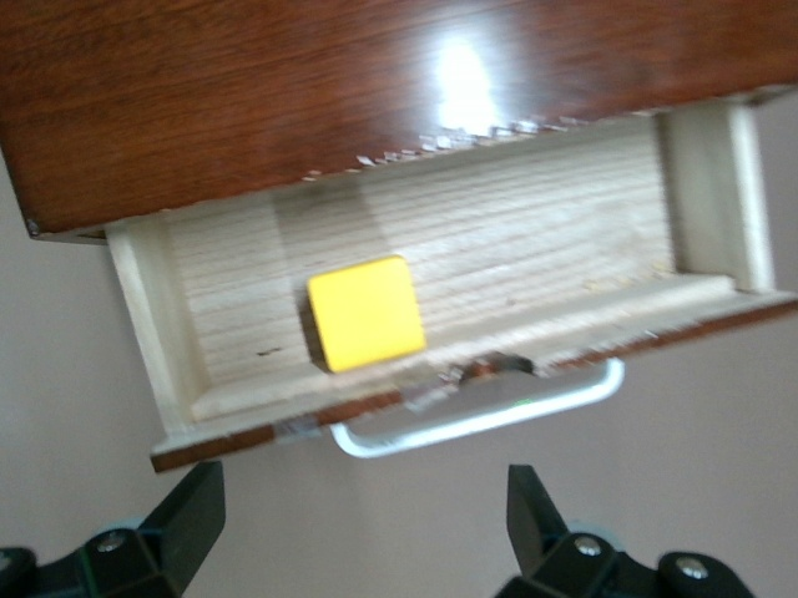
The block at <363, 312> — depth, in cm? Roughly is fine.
23
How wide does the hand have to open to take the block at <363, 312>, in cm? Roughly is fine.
5
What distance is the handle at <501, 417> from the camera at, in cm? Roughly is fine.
27
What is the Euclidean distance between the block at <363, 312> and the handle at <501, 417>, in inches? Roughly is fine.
4
